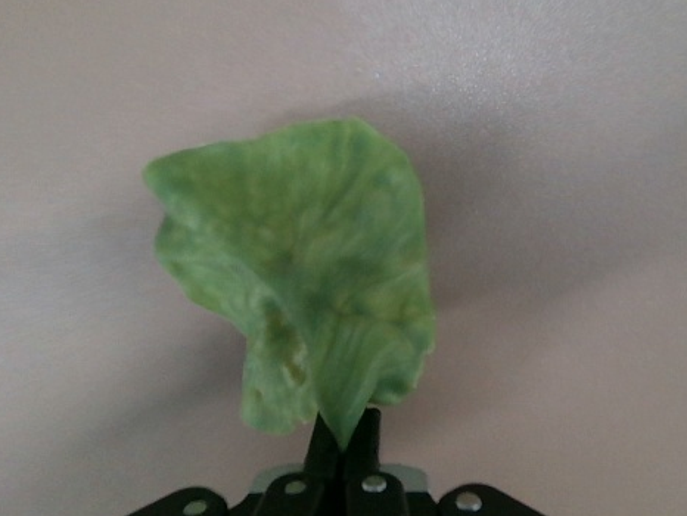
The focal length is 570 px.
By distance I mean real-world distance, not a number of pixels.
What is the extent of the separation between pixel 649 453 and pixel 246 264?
196mm

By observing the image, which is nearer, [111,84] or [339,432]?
[339,432]

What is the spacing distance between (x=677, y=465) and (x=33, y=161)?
0.299 m

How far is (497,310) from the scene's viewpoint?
232mm

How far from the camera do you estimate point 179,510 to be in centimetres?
11.2

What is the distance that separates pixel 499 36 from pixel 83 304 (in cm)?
20.1

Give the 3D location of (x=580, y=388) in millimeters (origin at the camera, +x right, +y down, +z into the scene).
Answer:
(100, 55, 237)

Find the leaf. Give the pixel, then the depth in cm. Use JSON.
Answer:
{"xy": [302, 273], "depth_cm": 16.4}

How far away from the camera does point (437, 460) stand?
0.822 feet

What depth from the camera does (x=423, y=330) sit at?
0.555 ft

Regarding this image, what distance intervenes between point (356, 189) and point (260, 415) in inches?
2.95

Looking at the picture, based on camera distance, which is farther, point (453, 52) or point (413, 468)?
point (413, 468)

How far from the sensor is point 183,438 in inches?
10.21

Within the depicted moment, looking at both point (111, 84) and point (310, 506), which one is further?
point (111, 84)

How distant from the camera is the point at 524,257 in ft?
0.740

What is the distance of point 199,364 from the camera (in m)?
0.250

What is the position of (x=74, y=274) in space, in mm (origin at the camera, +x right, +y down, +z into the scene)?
(-111, 7, 246)

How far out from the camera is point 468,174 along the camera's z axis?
0.721ft
